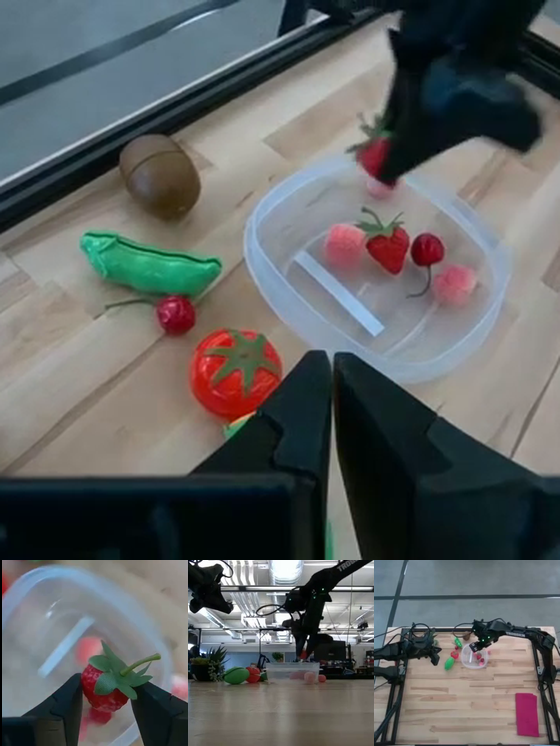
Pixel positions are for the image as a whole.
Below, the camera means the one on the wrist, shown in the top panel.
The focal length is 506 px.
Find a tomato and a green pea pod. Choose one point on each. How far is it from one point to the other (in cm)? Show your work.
Tomato: pixel (235, 373), depth ≈ 27.4 cm
Green pea pod: pixel (153, 263), depth ≈ 32.6 cm
Gap in the image plane ≈ 8.5 cm
Depth gap = 32.6 - 27.4 = 5.2 cm
Total distance = √(gap in the image plane² + depth gap²) = √(8.5² + 5.2²) = 10.0 cm
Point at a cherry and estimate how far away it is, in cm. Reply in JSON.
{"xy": [178, 316], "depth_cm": 31.9}
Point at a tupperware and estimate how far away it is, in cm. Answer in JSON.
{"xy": [383, 266], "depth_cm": 37.9}
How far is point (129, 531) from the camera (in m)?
0.036
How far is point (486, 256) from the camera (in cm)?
36.6
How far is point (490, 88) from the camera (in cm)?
21.8
